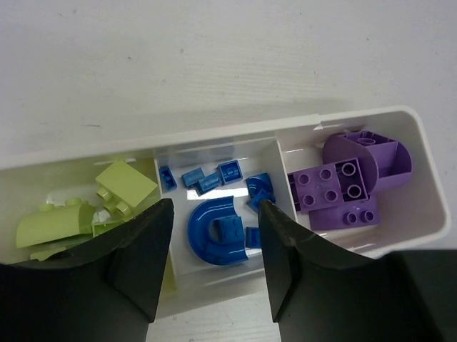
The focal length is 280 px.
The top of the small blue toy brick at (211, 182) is 1.7 cm above the table.
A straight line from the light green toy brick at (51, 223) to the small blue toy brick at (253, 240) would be 13.1 cm long.
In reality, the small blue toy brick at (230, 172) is 1.6 cm wide.
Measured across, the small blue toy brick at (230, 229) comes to 1.8 cm.
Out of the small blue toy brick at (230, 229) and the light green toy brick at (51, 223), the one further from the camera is the small blue toy brick.
